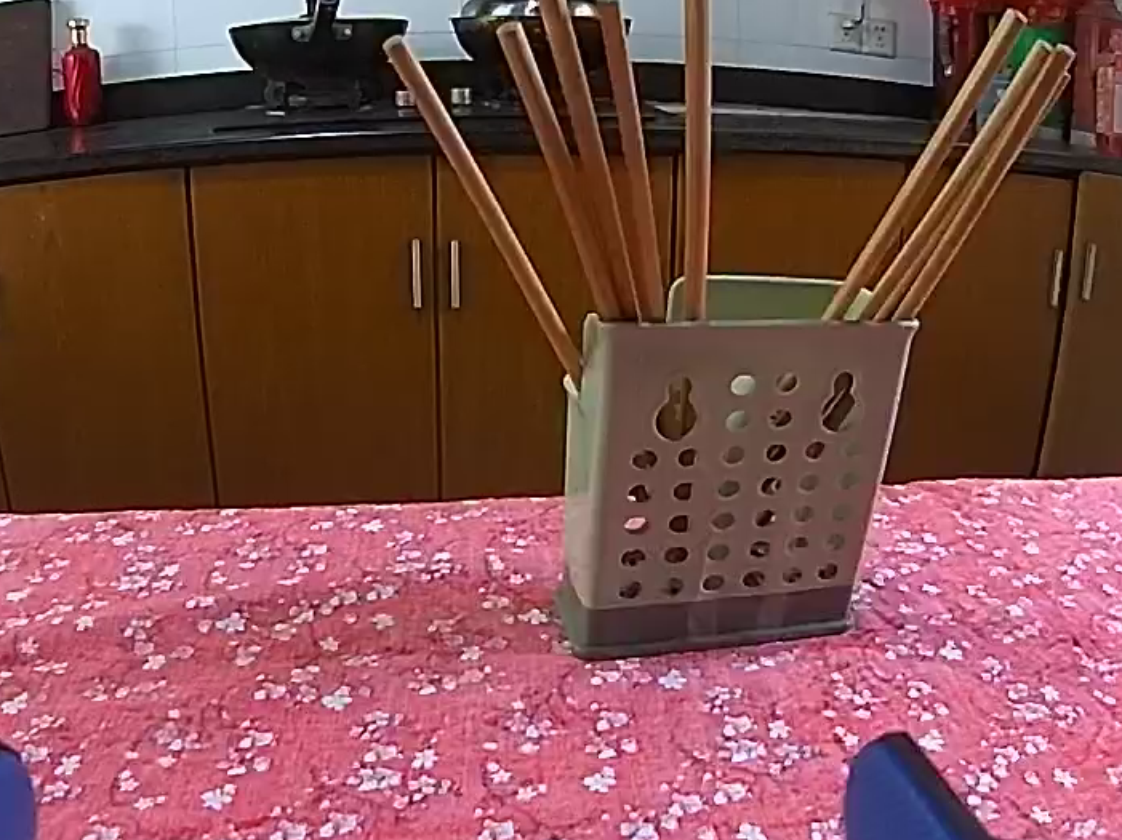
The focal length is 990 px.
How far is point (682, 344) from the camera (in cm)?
33.4
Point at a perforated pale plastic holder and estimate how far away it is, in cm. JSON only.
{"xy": [730, 440], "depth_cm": 35.4}
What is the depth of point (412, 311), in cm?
150.1
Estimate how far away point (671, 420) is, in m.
0.354
